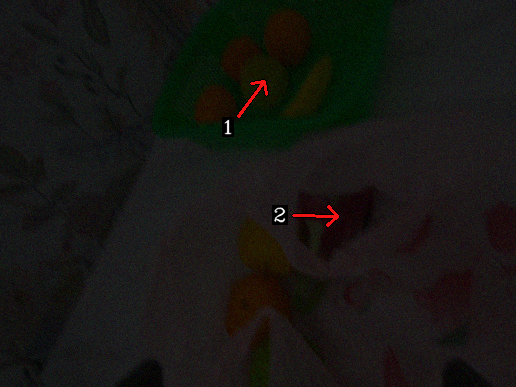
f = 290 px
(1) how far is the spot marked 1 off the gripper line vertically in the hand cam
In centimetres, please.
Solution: 5.5 up
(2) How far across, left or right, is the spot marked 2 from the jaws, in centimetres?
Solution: 4.0 right
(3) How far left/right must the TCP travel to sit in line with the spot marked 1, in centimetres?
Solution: 4.7 left
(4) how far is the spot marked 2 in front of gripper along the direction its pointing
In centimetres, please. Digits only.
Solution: 18.6
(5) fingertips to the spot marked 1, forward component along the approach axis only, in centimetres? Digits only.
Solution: 40.7
